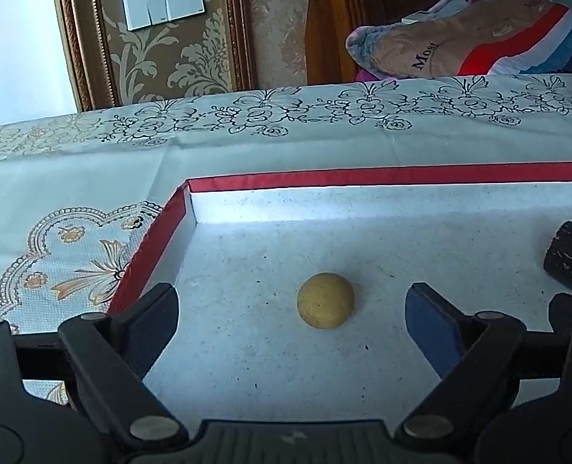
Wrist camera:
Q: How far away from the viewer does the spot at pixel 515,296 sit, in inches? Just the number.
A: 9.5
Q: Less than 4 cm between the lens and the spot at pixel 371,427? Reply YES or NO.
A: NO
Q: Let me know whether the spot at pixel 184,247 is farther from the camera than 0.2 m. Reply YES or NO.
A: YES
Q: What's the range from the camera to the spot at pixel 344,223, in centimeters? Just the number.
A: 31.2
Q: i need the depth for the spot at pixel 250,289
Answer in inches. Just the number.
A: 10.6
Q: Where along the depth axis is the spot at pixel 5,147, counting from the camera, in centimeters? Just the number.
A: 49.0
